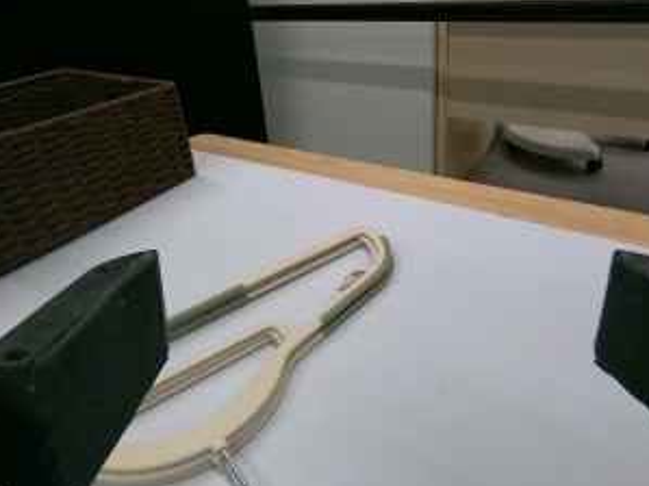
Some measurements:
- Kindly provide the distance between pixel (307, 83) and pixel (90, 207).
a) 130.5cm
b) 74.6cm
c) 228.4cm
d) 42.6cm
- a
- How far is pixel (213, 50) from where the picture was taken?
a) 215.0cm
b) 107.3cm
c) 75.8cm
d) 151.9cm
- d
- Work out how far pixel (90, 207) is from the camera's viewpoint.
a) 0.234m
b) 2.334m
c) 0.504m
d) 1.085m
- c
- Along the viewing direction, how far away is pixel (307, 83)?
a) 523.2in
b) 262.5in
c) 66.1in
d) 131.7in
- c
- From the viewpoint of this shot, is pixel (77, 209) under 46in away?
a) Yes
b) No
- a
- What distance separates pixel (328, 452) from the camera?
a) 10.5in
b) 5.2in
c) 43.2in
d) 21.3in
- a
